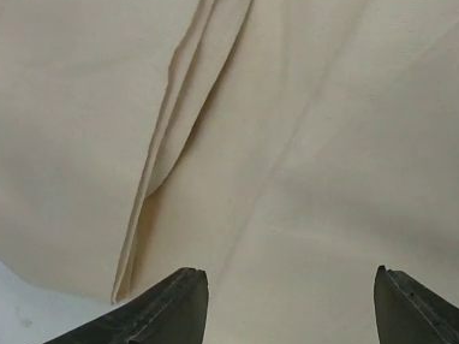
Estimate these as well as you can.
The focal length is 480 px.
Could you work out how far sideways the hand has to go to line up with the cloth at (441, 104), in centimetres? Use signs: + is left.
-7.5

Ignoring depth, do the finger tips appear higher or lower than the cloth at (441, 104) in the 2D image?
lower

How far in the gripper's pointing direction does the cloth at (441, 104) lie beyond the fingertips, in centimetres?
10.5

